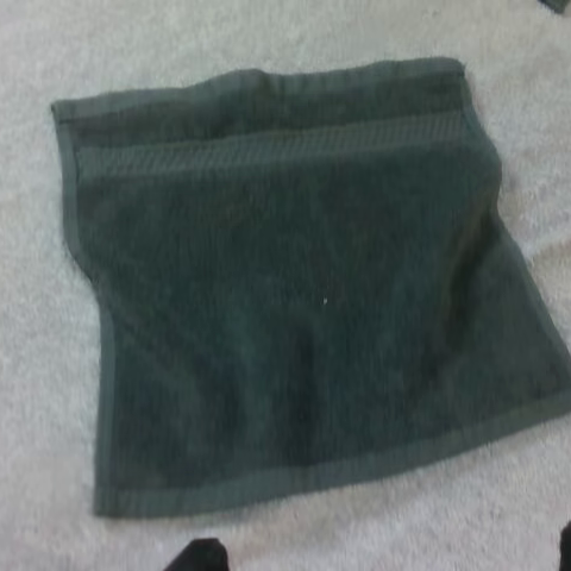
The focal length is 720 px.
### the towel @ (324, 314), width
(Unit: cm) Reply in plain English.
The real-world width of the towel @ (324, 314) is close to 25 cm.

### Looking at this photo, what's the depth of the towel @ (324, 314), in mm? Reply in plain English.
The distance between the lens and the towel @ (324, 314) is 420 mm.

